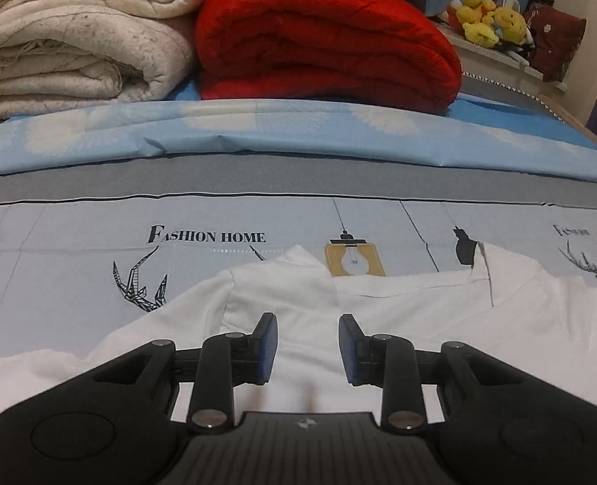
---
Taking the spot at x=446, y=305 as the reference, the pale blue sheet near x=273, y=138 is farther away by 148 mm.
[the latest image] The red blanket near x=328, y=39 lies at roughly 510 mm from the camera.
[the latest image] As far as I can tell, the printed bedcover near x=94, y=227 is 324 mm from the camera.
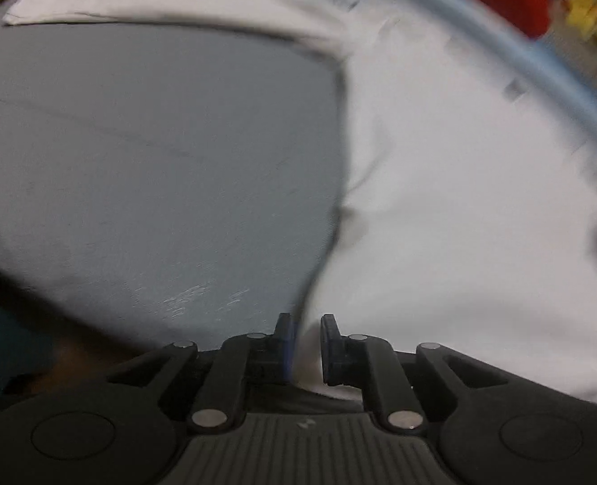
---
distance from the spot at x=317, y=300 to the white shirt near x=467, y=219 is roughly 185 mm
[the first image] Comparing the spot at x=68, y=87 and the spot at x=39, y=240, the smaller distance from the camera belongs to the spot at x=39, y=240.
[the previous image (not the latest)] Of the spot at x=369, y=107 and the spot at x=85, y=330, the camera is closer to the spot at x=85, y=330.
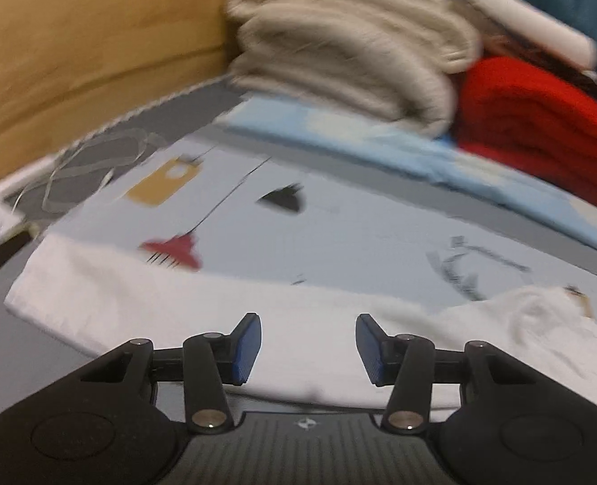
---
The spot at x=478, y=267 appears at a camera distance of 387 mm.
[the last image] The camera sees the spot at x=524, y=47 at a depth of 544 mm.
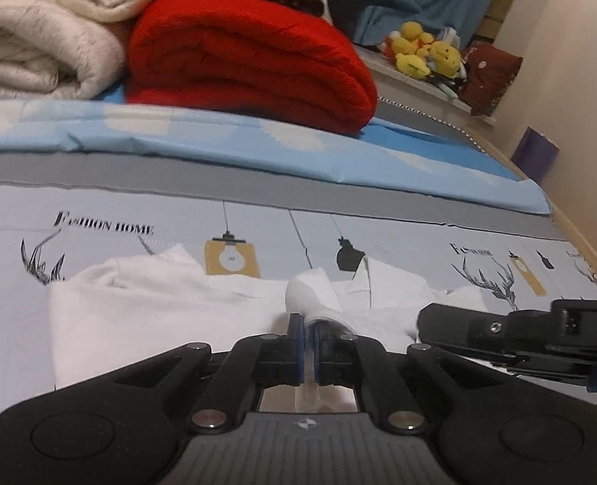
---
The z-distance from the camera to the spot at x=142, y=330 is 262 mm.
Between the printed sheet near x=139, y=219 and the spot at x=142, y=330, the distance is 151 mm.
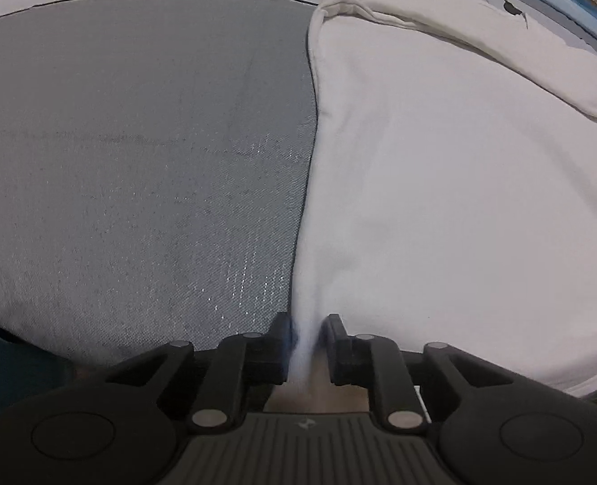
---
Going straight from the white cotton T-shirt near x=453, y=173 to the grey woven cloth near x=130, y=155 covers 219 mm.
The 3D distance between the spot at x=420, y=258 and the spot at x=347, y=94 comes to 130 mm.
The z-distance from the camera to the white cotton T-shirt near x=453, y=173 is 214 mm.
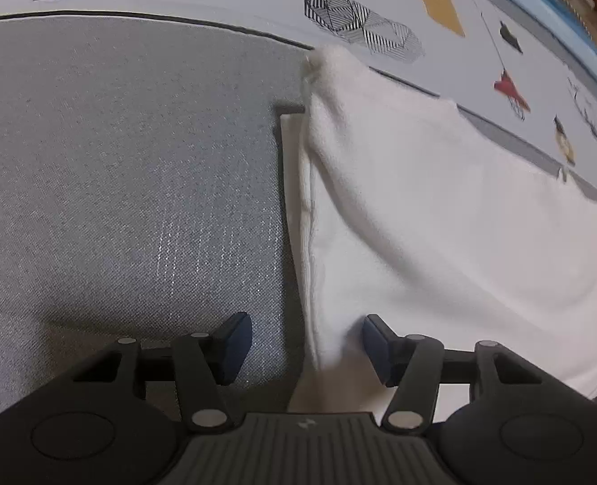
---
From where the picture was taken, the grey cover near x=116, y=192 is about 151 mm away.
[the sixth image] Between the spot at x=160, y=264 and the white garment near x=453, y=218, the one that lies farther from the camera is the white garment near x=453, y=218.
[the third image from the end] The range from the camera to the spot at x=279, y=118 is 686 mm.
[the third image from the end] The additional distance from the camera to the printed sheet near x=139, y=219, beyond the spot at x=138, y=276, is 90 mm.
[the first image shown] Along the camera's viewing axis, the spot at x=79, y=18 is 382 mm out.
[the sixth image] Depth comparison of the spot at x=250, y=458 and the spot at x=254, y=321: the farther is the spot at x=254, y=321.
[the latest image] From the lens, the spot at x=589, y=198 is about 353 mm away.
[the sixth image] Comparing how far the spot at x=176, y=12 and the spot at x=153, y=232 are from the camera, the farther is the spot at x=176, y=12.
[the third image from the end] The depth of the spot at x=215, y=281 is 328 mm.
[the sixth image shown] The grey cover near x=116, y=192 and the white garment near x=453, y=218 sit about 187 mm from each other.
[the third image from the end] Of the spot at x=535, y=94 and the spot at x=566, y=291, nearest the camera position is the spot at x=566, y=291.
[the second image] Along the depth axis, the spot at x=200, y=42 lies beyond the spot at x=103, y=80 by 49 mm.
